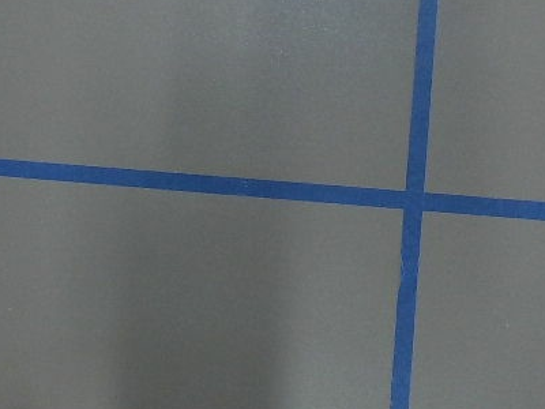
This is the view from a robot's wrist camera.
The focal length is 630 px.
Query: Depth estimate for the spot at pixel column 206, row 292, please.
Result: It's 35.6 centimeters away.
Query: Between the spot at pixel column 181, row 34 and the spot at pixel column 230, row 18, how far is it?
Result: Roughly 3.0 centimeters.
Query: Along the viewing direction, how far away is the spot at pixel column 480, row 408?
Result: About 34.9 centimeters from the camera.
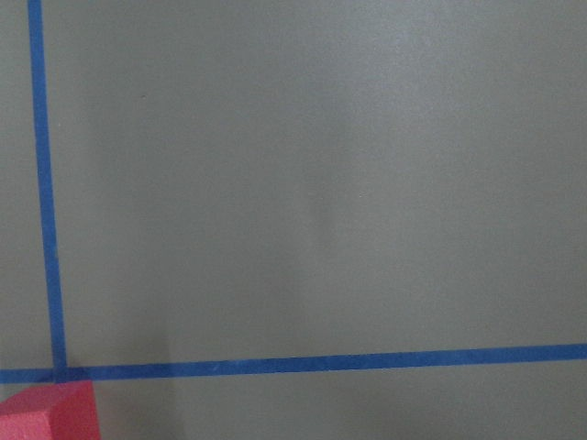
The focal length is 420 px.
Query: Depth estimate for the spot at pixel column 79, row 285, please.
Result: It's 29.4 centimeters away.
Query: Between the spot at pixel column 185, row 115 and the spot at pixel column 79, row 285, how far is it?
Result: Roughly 14.0 centimeters.
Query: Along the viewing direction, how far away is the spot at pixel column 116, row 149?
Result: About 29.2 centimeters from the camera.
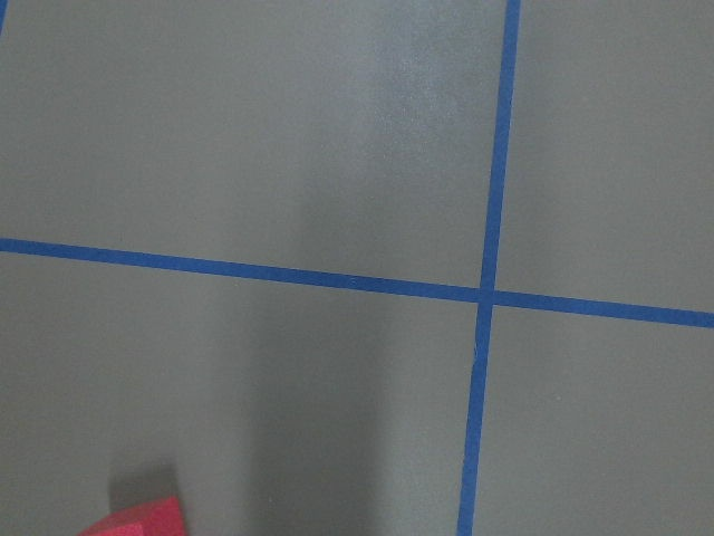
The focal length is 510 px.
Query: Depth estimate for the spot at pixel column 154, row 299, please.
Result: It's 37.8 centimeters away.
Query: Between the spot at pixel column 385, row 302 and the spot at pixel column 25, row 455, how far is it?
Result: Roughly 28.5 centimeters.
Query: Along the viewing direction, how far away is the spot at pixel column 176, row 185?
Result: About 38.4 centimeters from the camera.
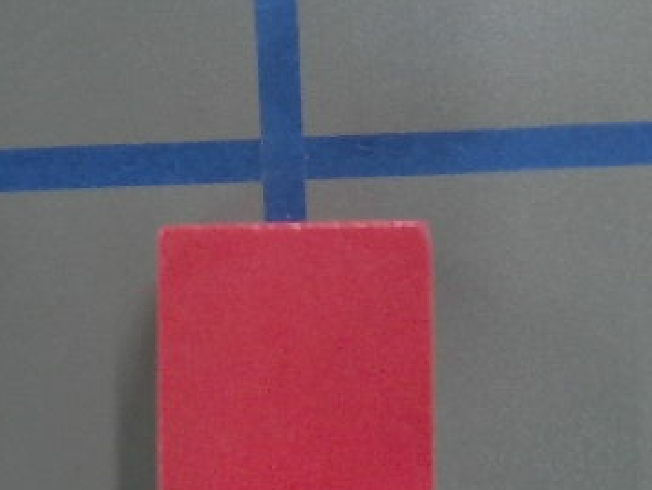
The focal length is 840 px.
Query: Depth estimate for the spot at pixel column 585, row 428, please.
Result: It's 20.2 centimeters away.
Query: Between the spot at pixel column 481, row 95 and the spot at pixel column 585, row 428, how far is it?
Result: Roughly 8.2 centimeters.
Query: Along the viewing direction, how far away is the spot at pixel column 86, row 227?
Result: About 19.7 centimeters from the camera.
